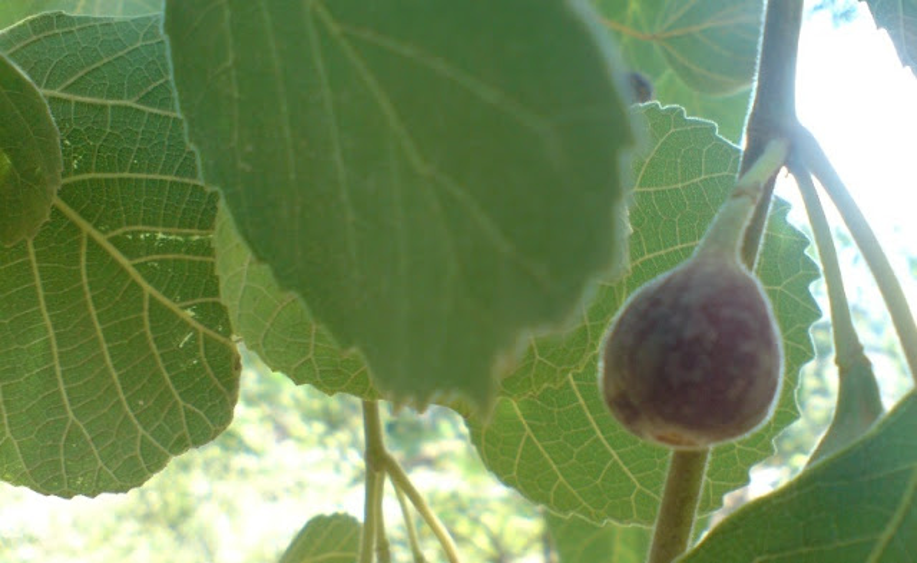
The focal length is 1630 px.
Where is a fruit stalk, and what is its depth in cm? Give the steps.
Location: (741, 204)
Endpoints: (709, 255), (781, 141)
Span in the image = sqrt((781 - 709)^2 + (255 - 141)^2) = 135 px
Actual span: about 1.6 cm
Depth = focal length * actual span / span in the image = 1630 * 1.6 / 135 = 19.3 cm
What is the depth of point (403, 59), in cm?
16.4
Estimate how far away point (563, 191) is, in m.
0.152
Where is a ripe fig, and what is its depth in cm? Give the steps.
Location: (699, 340)
Endpoints: (659, 443), (777, 145)
Span in the image = sqrt((777 - 659)^2 + (443 - 145)^2) = 321 px
Actual span: about 3.7 cm
Depth = focal length * actual span / span in the image = 1630 * 3.7 / 321 = 18.8 cm
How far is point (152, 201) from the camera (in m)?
0.269
